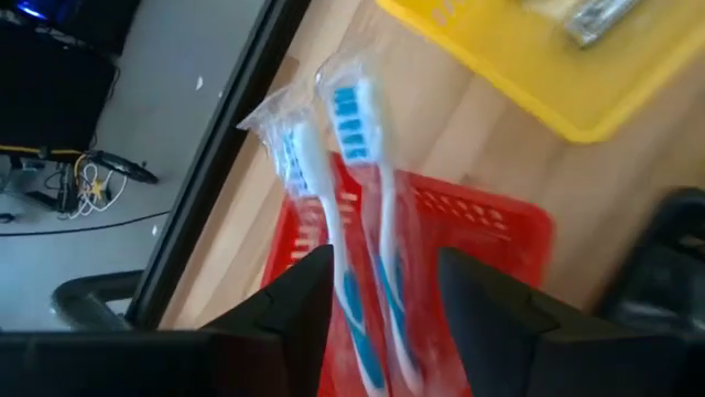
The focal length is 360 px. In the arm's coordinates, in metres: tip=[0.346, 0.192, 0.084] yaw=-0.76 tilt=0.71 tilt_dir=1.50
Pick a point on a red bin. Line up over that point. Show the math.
Red bin: pixel (484, 238)
Where the gripper would land: (457, 264)
Gap right in the picture ≈ 0.021 m
Gap up in the picture ≈ 0.010 m
Picture right, in the arm's axes = (cos(yaw), sin(yaw)) = (cos(-0.76), sin(-0.76)) = (0.725, -0.689)
Picture up, in the arm's axes = (-sin(yaw), cos(yaw)) = (0.689, 0.725)
Move = gap right · picture right + gap up · picture up = 0.021 · (0.725, -0.689) + 0.010 · (0.689, 0.725) = (0.022, -0.007) m
Goal = tip + move = (0.346, 0.192) + (0.022, -0.007) = (0.368, 0.185) m
Length of the move = √(0.022² + (-0.007)²) = 0.023 m
Lined up before the move (within 0.02 m)? 0.023 ≥ 0.02, so no
